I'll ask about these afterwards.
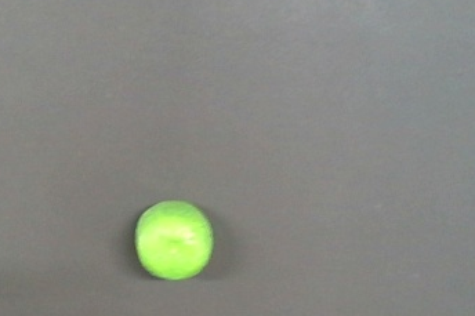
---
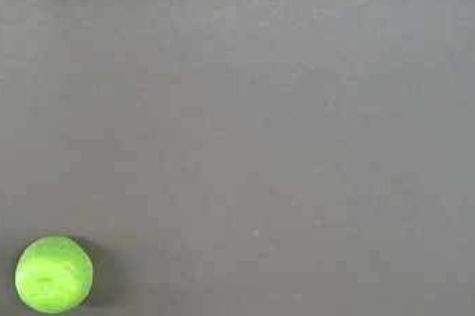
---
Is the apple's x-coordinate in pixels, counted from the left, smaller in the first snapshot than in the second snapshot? no
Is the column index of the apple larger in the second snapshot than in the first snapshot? no
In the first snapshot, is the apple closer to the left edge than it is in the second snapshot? no
